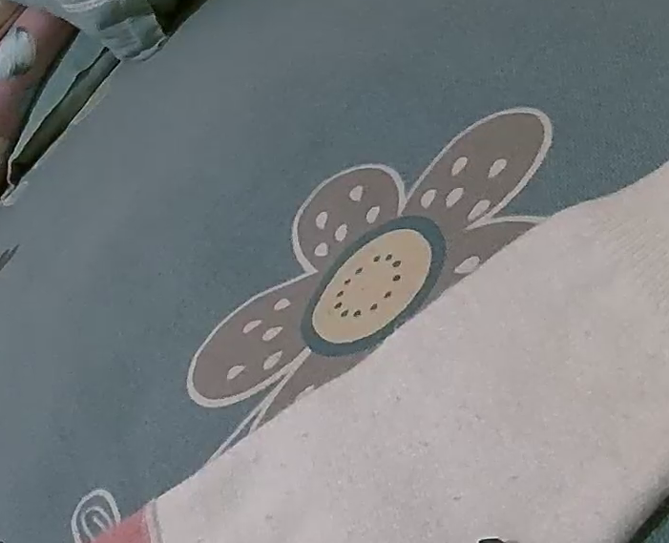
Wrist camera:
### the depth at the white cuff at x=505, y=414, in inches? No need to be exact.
6 inches.

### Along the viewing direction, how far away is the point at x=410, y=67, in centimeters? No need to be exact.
30 centimeters.

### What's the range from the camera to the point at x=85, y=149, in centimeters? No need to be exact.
57 centimeters.

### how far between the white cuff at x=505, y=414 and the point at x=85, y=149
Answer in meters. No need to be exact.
0.50 meters.

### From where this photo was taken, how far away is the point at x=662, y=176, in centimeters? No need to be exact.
16 centimeters.

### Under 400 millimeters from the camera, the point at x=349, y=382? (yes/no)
Yes.

